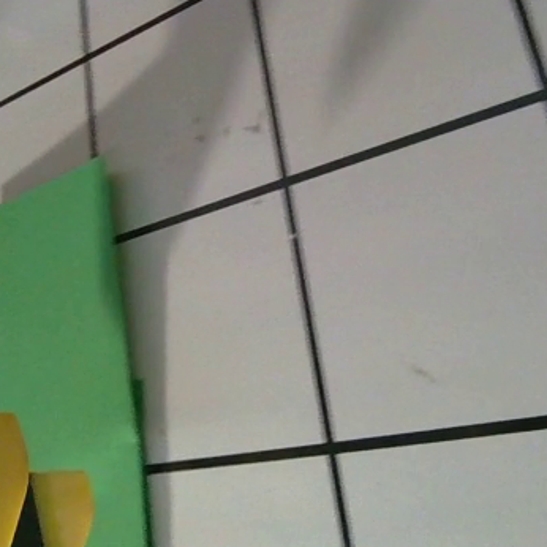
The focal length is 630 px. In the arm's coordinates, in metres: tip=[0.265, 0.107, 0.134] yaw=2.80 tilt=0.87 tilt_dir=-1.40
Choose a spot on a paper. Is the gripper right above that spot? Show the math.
Paper: at (60, 331)
Going straight down, the gripper lands at: (484, 406)
Gap right in the image ≈ -0.191 m
Gap up in the image ≈ 0.033 m
Image right, in the arm's axes = (cos(yaw), sin(yaw)) = (cos(2.80), sin(2.80)) = (-0.942, 0.335)
Image up, in the arm's axes = (-sin(yaw), cos(yaw)) = (-0.335, -0.942)
Move = gap right × image right + gap up × image up = -0.191 × (-0.942, 0.335) + 0.033 × (-0.335, -0.942) = (0.169, -0.095) m
Target = tip + move = (0.265, 0.107) + (0.169, -0.095) = (0.434, 0.012) m
Length of the move = √(0.169² + (-0.095)²) = 0.194 m
Lined up (within 0.02 m)? 0.194 ≥ 0.02, so no
